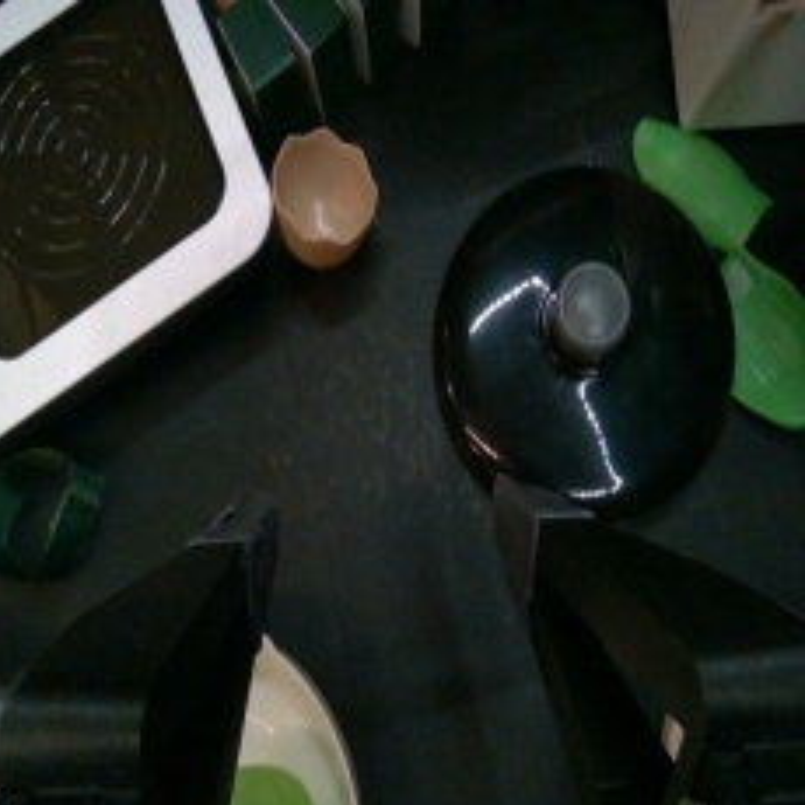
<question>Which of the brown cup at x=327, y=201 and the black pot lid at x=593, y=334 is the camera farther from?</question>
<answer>The brown cup.</answer>
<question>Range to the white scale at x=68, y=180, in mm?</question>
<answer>246 mm.</answer>
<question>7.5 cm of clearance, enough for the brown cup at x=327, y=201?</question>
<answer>Yes.</answer>
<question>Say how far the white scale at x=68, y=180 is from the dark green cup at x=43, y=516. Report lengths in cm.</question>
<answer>11.4 cm.</answer>
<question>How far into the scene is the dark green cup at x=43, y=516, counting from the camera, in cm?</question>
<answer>24.7 cm.</answer>
